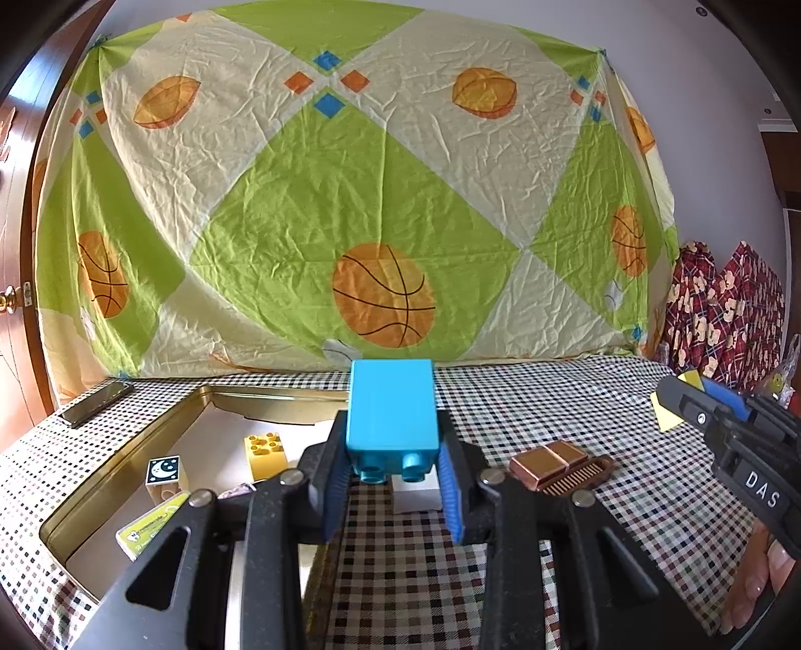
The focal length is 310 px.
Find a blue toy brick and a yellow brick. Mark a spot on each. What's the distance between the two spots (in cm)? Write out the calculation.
Blue toy brick: pixel (392, 413), depth: about 10.4 cm
Yellow brick: pixel (264, 453), depth: about 21.7 cm
Gap across the image: about 12.0 cm
Depth gap = 21.7 - 10.4 = 11.3 cm
Distance = sqrt(gap across the image^2 + depth gap^2) = sqrt(12.0^2 + 11.3^2) = 16.5 cm
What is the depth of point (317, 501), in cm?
7.1
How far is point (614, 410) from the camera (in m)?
0.34
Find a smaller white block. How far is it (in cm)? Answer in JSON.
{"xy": [418, 493], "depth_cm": 20.8}
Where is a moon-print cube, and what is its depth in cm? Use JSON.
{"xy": [164, 473], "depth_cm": 17.9}
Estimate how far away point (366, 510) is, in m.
0.22
